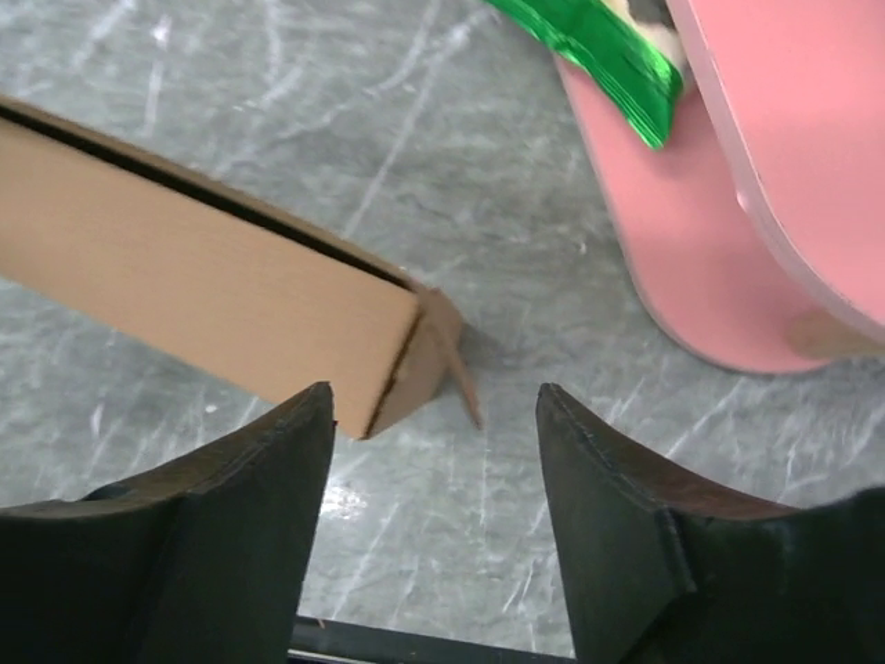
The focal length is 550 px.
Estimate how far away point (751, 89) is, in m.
0.193
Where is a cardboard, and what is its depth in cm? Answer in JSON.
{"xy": [191, 266], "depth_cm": 20.8}
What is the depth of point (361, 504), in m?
0.380
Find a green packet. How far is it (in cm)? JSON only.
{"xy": [625, 42], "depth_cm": 30.7}
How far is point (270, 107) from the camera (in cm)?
41.1
